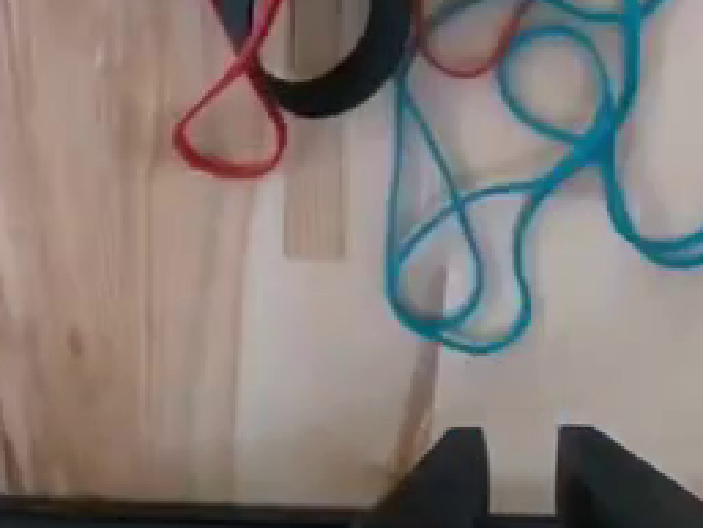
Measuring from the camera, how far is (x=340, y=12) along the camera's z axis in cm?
21.7

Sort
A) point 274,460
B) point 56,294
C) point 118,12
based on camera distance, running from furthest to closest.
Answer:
point 274,460 > point 56,294 > point 118,12

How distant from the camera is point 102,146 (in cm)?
23.4

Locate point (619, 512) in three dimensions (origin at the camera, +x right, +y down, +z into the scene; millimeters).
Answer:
(24, 23, 78)

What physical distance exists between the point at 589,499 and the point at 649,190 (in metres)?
0.163

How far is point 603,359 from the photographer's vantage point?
252mm

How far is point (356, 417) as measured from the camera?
0.866ft

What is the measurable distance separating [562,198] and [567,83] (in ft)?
0.100

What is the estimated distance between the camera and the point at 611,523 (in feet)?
0.256

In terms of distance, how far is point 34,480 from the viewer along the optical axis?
0.911ft

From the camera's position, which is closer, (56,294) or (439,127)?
(439,127)

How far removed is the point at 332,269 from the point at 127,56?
74 mm

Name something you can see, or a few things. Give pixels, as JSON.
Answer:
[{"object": "red band", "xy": [244, 53]}, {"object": "teal band", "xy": [608, 132]}]

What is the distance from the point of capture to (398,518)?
0.252ft

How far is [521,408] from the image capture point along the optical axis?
0.260m

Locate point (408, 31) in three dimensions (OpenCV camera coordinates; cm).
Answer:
(1.4, -5.3, 20.4)

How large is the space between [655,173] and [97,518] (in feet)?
0.633

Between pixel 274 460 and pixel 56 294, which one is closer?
pixel 56 294
